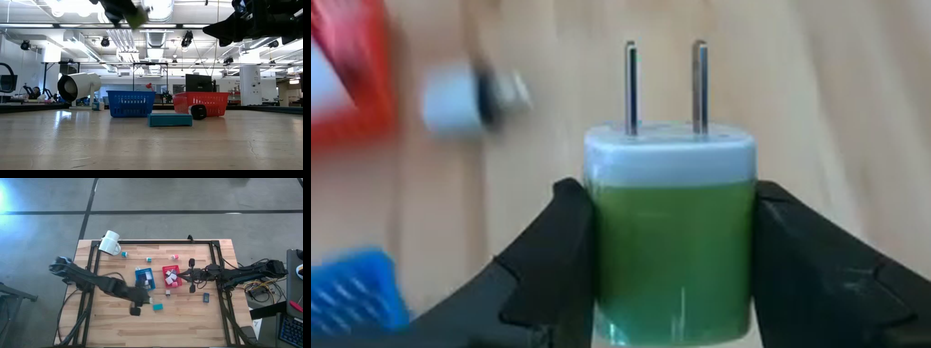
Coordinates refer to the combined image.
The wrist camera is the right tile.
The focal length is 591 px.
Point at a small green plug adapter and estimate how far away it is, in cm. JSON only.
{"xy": [669, 234], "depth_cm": 8.9}
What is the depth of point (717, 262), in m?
0.090
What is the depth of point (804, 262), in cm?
7.6
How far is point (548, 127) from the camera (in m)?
0.303
